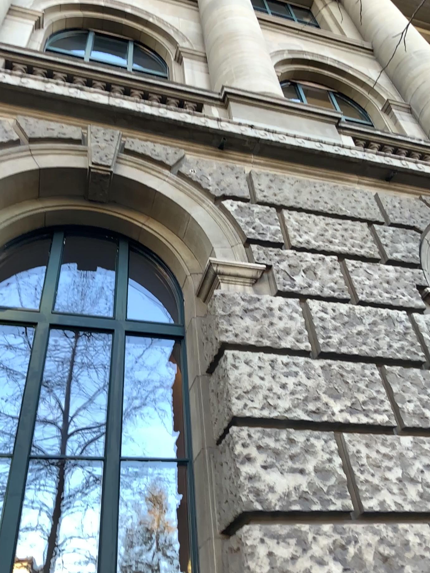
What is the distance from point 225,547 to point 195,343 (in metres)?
1.43

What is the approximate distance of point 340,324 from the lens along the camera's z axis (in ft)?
11.7

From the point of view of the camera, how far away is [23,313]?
143 inches

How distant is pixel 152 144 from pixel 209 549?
3.28 meters

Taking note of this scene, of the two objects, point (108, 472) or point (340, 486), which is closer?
point (340, 486)

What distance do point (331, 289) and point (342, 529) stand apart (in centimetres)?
173

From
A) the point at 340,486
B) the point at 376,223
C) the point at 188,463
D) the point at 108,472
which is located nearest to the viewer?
the point at 340,486

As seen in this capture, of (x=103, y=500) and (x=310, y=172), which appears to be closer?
(x=103, y=500)

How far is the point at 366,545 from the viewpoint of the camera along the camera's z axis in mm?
2552

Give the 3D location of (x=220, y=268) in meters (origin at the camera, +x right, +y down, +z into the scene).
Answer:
(0.04, -0.13, 3.62)

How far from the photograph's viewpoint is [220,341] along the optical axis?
126 inches

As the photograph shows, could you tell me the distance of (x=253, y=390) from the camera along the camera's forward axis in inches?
118

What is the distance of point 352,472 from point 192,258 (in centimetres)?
203

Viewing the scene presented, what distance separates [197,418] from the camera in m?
3.34

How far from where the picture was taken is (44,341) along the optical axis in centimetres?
346

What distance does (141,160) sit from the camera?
4.31 meters

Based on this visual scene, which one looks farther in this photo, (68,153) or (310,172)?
(310,172)

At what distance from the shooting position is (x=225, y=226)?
4.04 meters

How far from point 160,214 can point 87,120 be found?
3.52 feet

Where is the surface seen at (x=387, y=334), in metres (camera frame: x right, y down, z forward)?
(1.24, 0.34, 3.60)

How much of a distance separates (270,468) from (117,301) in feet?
6.10

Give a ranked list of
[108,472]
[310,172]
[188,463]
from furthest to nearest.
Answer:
[310,172] → [188,463] → [108,472]

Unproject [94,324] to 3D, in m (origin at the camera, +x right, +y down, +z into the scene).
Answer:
(-0.90, 0.29, 3.74)
